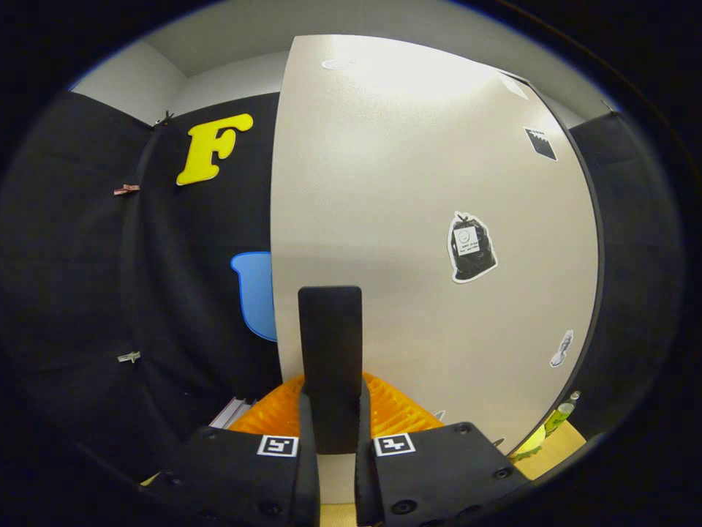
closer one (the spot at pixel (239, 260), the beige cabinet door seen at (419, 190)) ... The beige cabinet door seen at (419, 190).
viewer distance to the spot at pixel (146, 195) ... 59 centimetres.
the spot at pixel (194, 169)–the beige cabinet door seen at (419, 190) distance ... 78 centimetres.
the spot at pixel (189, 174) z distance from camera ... 61 centimetres.
